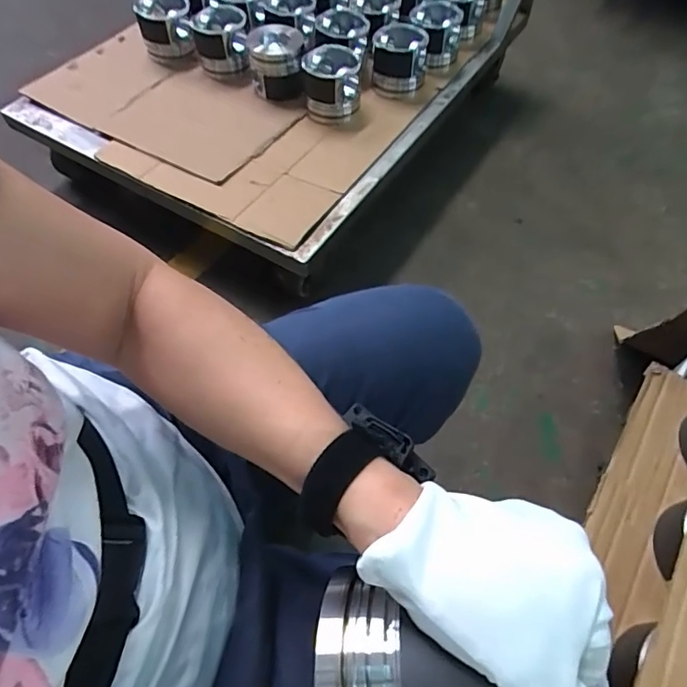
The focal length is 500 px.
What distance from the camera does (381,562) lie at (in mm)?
216

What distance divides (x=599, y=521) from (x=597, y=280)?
67.5cm

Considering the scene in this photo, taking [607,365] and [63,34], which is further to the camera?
[63,34]

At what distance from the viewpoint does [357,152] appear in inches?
37.79

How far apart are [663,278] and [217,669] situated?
112.6 cm

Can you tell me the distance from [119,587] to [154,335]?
138 mm

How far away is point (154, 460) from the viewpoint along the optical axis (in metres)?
0.35

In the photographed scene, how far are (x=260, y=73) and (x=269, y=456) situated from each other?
36.26 inches

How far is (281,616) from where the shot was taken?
35.8 cm

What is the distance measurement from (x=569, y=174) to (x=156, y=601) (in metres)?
1.22

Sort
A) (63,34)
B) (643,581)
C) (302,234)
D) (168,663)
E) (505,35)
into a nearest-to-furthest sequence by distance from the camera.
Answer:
(168,663) → (643,581) → (302,234) → (505,35) → (63,34)

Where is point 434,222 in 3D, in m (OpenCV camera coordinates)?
(0.223, -0.296, 1.220)

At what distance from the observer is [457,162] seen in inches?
47.59

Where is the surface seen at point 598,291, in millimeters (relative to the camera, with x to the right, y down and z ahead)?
(530, -108, 1022)

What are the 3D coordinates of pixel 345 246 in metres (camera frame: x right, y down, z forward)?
(0.006, -0.191, 0.984)

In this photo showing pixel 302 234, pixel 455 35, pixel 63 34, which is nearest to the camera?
pixel 302 234

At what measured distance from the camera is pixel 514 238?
112.9cm

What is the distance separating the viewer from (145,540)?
29.7 cm

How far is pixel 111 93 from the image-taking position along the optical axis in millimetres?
1029

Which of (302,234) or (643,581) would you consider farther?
(302,234)

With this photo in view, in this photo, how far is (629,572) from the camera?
1.563 feet

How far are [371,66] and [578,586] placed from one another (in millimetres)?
1108

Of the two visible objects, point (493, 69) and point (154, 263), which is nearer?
point (154, 263)
